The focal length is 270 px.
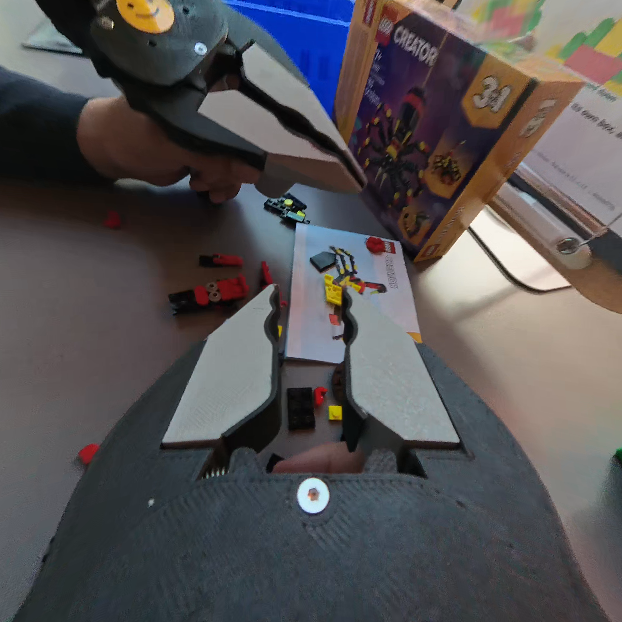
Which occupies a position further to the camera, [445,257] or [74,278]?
[445,257]

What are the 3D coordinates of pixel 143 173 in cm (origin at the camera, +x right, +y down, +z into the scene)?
(-13.1, -10.7, 21.1)

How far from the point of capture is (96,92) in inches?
12.48

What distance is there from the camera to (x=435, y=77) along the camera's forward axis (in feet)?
0.613

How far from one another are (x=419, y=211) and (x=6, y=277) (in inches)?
12.07

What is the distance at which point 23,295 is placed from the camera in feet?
0.563

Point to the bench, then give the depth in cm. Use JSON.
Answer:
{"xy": [81, 339], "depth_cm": 16.3}

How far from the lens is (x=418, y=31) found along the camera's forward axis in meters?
0.190

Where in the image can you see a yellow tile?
(334, 412)

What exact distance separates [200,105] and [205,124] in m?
0.011

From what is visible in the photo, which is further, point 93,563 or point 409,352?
point 409,352

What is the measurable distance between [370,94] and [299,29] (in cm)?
12.1

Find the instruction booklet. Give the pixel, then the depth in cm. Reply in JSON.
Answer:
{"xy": [388, 305], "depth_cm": 21.9}

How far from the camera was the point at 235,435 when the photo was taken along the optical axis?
0.211ft

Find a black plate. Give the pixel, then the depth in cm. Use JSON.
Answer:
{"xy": [300, 407], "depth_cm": 16.1}

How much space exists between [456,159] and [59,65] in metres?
0.479

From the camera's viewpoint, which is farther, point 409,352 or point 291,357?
point 291,357

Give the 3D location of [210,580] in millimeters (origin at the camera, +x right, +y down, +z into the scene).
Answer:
(-15, 41, 40)

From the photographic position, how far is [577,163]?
19.6 cm

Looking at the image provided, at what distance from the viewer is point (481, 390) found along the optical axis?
0.636 ft

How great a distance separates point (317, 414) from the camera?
165 millimetres
